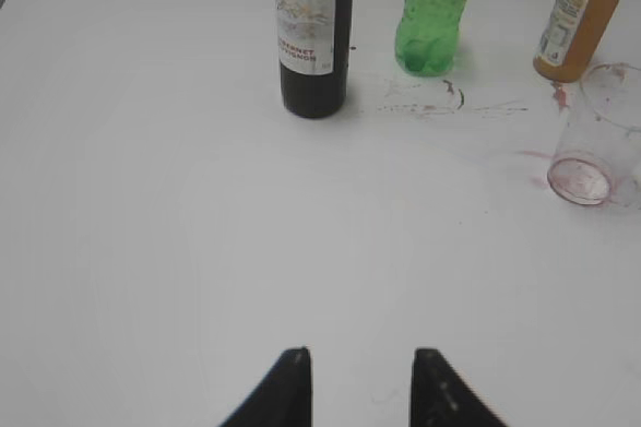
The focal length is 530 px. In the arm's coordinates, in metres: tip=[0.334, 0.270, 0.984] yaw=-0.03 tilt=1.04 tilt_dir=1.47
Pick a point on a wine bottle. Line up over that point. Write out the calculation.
Wine bottle: at (316, 55)
Where the gripper would land: below the image
Error right in the image ≈ -0.018 m
Error up in the image ≈ 0.350 m
Image right, in the arm's axes = (cos(yaw), sin(yaw)) = (cos(-0.03), sin(-0.03)) = (1.000, -0.030)
Image up, in the arm's axes = (-sin(yaw), cos(yaw)) = (0.030, 1.000)
Move = error right * image right + error up * image up = -0.018 * (1.000, -0.030) + 0.350 * (0.030, 1.000) = (-0.007, 0.351) m
Goal = tip + move = (0.334, 0.270) + (-0.007, 0.351) = (0.327, 0.621) m
Length of the move = sqrt((-0.007)^2 + 0.351^2) = 0.351 m
Already lined up (within 0.02 m)? 0.351 >= 0.02, so no
